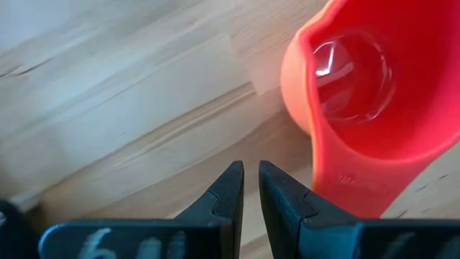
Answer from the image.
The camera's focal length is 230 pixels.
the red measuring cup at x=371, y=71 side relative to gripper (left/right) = Right.
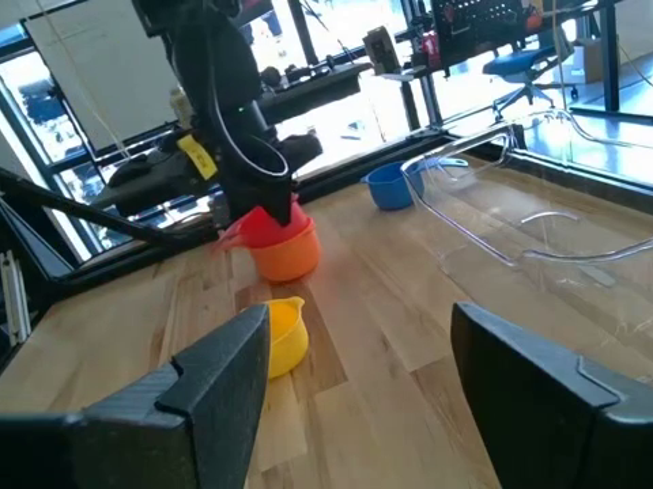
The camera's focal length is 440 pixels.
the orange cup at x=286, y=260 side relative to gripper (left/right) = Left.
